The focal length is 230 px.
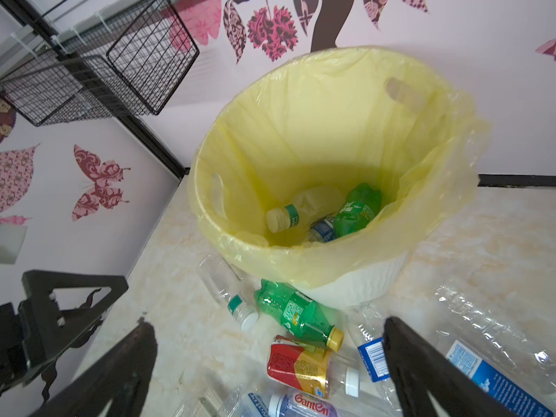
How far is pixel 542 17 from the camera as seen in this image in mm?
287

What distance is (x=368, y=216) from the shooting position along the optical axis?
0.380 metres

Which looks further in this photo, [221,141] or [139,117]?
[139,117]

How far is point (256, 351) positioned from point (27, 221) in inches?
21.77

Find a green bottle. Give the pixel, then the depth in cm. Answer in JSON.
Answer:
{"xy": [356, 209], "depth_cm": 38.7}

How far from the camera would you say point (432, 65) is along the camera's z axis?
35.8 centimetres

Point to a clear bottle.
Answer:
(291, 215)

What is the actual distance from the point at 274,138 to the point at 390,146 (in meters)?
0.176

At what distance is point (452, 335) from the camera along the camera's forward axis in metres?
0.325

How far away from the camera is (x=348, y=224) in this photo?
378 mm

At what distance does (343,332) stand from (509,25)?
448 mm

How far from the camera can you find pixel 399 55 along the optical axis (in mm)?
247

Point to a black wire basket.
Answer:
[89,73]

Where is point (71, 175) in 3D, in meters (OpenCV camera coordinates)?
(-0.506, -0.076, 0.547)

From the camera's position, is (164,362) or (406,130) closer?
(406,130)

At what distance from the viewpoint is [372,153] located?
0.379m

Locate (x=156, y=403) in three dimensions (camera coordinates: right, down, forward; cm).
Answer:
(-23.2, 34.7, 45.1)

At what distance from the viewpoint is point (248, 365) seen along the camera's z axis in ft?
1.414

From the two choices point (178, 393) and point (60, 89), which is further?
point (60, 89)

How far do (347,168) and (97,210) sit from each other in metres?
0.640

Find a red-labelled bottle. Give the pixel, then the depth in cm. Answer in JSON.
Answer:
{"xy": [300, 365], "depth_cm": 35.2}
